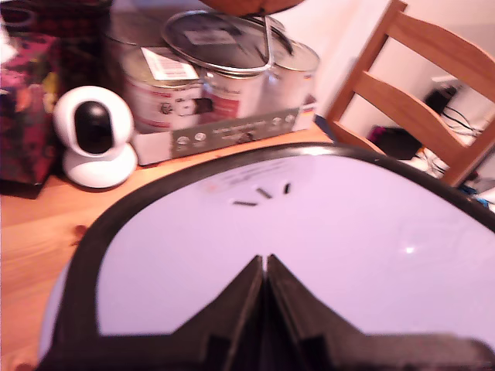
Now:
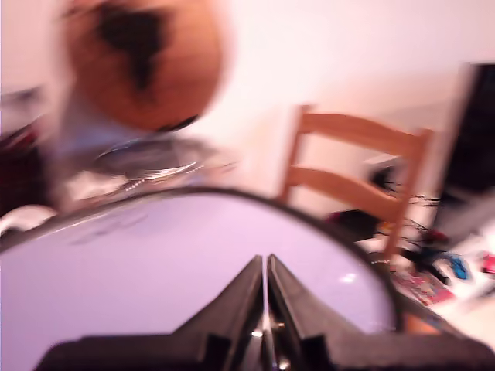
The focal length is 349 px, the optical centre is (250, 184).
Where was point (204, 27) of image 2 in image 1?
out of view
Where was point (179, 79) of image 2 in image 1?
out of view
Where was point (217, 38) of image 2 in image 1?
out of view
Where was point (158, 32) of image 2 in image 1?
out of view
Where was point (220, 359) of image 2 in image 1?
on the gripper
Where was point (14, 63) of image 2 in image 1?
out of view
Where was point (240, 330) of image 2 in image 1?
on the gripper
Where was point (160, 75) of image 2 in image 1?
out of view
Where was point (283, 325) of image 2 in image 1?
on the gripper
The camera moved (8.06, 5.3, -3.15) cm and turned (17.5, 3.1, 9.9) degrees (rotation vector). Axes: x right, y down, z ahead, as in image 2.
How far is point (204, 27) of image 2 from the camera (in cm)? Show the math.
Same point in image 1: out of view, so can't triangulate
Depth by eye ≈ 44.5 cm
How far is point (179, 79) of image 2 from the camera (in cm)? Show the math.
Same point in image 1: out of view, so can't triangulate
Depth by eye ≈ 46.9 cm
